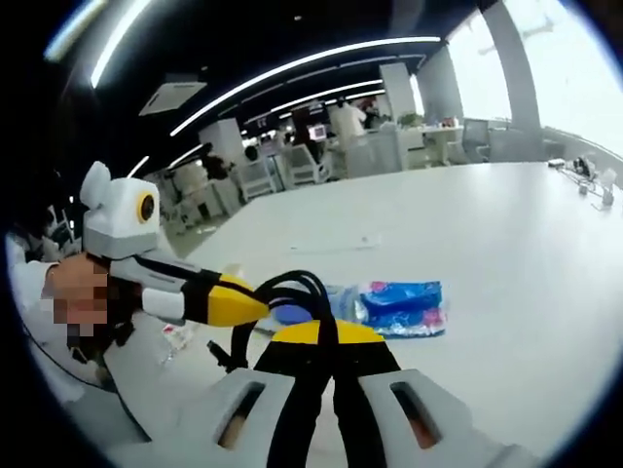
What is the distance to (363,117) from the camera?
2.48 meters

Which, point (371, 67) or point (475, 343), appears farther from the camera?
point (371, 67)

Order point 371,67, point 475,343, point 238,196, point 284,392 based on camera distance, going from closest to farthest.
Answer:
point 284,392 → point 475,343 → point 238,196 → point 371,67

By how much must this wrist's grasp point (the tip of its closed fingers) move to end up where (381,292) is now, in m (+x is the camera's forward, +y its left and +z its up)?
(0.191, -0.085, -0.052)

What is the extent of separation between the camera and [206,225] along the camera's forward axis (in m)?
3.71

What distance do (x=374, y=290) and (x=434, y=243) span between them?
193 mm

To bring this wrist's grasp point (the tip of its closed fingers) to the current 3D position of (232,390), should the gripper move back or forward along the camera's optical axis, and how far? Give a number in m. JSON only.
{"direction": "back", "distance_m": 0.083}

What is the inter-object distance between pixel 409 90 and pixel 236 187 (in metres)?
4.98

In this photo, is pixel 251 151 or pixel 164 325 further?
pixel 251 151

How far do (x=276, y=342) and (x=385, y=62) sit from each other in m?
6.16

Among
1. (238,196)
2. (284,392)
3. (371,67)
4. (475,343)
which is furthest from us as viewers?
(371,67)

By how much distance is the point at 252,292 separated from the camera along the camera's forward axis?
0.15m

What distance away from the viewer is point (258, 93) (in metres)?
4.40

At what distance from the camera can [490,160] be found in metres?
1.87

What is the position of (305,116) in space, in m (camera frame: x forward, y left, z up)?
(3.016, 0.286, 1.820)

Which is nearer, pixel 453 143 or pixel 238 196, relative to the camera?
pixel 453 143

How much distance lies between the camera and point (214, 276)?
0.15 meters

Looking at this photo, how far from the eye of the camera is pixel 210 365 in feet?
0.87

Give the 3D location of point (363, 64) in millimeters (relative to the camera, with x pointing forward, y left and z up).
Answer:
(4056, -1067, 4251)

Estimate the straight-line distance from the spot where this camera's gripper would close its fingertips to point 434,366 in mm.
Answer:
191

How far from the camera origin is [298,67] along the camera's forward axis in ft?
12.07

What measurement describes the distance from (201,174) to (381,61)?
5.57m

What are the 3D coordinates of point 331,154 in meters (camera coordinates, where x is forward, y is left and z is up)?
(2.833, -0.126, 1.053)

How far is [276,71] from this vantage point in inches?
124.36

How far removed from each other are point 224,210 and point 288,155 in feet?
6.96

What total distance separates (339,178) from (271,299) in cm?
282.2

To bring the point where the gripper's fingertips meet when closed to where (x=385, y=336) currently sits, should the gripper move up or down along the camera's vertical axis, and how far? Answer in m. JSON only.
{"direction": "down", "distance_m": 0.103}
